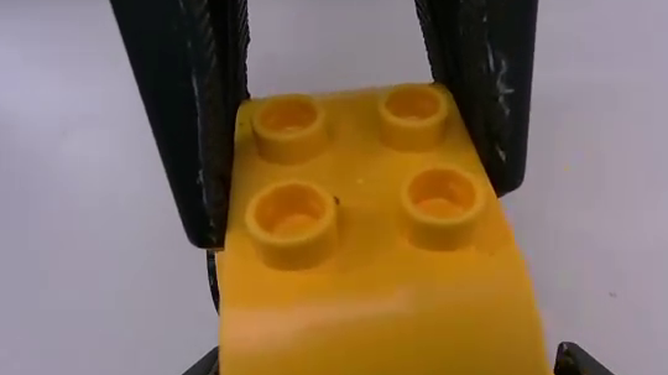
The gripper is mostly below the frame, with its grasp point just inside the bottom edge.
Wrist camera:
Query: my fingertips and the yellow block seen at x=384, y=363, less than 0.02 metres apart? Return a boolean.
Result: False
